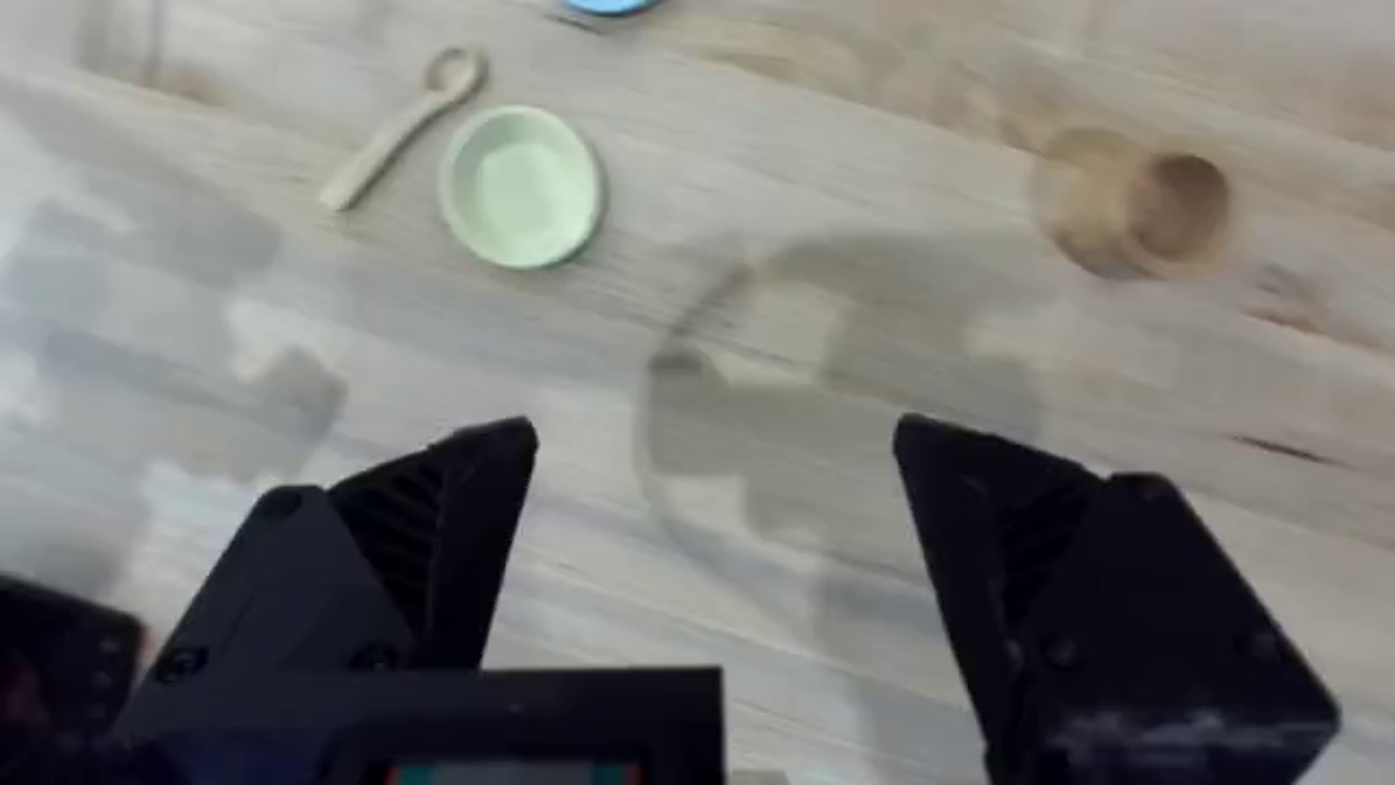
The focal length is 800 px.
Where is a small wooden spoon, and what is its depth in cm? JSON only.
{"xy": [458, 68], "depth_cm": 40.2}
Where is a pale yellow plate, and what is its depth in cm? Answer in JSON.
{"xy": [519, 188], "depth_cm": 40.3}
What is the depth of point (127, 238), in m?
0.423
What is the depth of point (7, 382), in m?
0.437
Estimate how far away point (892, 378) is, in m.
0.407
